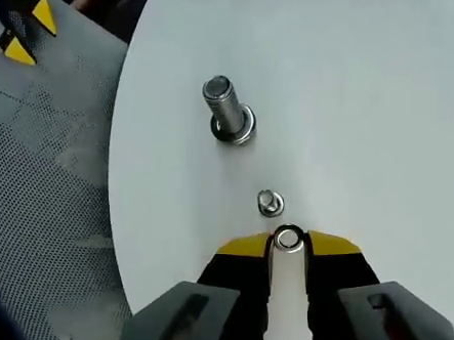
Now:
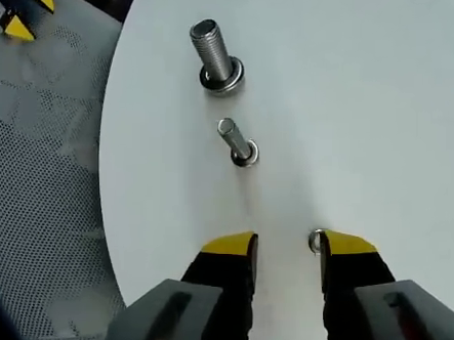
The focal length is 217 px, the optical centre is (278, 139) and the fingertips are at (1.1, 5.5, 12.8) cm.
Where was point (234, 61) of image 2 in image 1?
[245, 111]
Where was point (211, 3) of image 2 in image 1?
[219, 27]
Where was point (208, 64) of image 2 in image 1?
[219, 115]
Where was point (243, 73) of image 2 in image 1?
[254, 123]
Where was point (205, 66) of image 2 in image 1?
[216, 116]
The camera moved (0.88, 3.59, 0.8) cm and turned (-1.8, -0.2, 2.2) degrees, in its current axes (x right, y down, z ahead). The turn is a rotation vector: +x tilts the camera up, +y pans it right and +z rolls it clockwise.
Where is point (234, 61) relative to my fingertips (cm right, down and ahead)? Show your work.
Match in image 1: (245, 111)
Lens distortion: too large to triangulate
Depth ≈ 16.8 cm
Right of the camera ≈ -3.7 cm
Down from the camera ≈ -6.4 cm
From the fingertips = (right, down, depth) − fingertips = (-3.7, -6.4, 16.8) − (1.1, 5.5, 12.8) = (-4.8, -11.9, 4.0) cm
Between the fingers? no
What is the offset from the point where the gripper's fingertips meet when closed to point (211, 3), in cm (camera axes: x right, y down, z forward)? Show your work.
Match in image 1: (219, 27)
Lens distortion: too large to triangulate
Depth ≈ 22.8 cm
Right of the camera ≈ -8.6 cm
Down from the camera ≈ -17.4 cm
From the fingertips = (right, down, depth) − fingertips = (-8.6, -17.4, 22.8) − (1.1, 5.5, 12.8) = (-9.7, -22.9, 10.0) cm
Between the fingers? no
